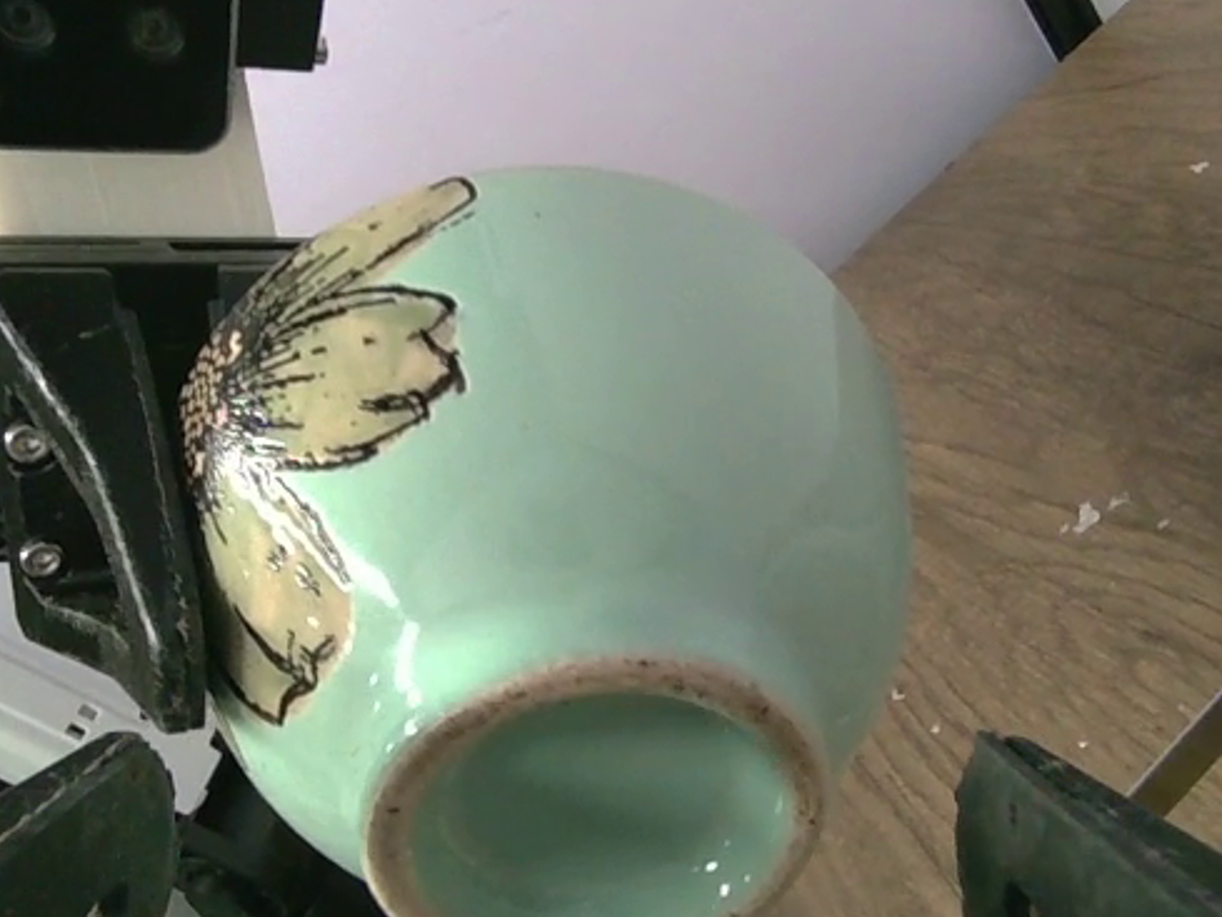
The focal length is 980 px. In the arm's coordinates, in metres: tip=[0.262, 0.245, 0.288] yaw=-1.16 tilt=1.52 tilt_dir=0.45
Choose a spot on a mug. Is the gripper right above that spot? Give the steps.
Mug: at (546, 460)
Spot straight below the gripper: below the picture
Gap right in the picture ≈ 0.012 m
Gap up in the picture ≈ 0.025 m
Picture right, in the arm's axes = (cos(yaw), sin(yaw)) = (cos(-1.16), sin(-1.16)) = (0.399, -0.917)
Picture up, in the arm's axes = (-sin(yaw), cos(yaw)) = (0.917, 0.399)
Move = gap right * picture right + gap up * picture up = 0.012 * (0.399, -0.917) + 0.025 * (0.917, 0.399) = (0.028, -0.001) m
New position = tip + move = (0.262, 0.245) + (0.028, -0.001) = (0.290, 0.244) m
Length of the move = sqrt(0.028^2 + (-0.001)^2) = 0.028 m
Lined up (within 0.02 m)? 0.028 >= 0.02, so no
